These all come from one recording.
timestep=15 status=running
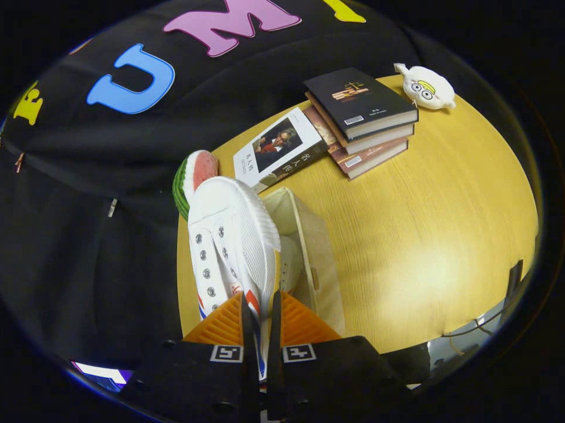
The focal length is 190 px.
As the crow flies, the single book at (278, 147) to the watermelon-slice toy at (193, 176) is 10.6 in.
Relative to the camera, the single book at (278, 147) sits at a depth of 18.0 in.
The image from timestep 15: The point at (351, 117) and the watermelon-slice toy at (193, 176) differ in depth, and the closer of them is the point at (351, 117).
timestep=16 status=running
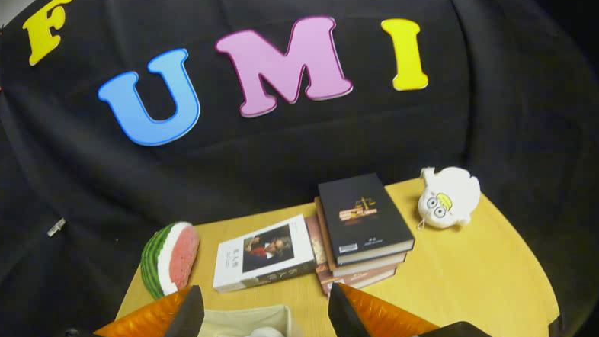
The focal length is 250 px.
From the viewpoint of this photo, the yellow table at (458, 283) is 16.9 in away.
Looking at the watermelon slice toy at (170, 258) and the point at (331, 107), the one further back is the point at (331, 107).
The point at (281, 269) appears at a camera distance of 20.5 in.
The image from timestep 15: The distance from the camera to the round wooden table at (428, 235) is 11.3 in.
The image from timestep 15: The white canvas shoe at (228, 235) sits 5.4 in from the camera.
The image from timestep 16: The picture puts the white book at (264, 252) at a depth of 22.9 in.
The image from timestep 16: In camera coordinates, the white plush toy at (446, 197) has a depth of 22.6 in.
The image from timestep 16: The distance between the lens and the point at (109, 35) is 20.1 in.
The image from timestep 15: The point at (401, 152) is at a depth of 14.2 in.
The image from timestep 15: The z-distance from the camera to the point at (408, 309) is 10.0 in.
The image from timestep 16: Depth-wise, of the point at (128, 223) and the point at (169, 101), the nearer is the point at (169, 101).
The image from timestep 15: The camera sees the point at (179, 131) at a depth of 25.1 in.
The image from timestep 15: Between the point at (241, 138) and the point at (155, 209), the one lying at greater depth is the point at (155, 209).
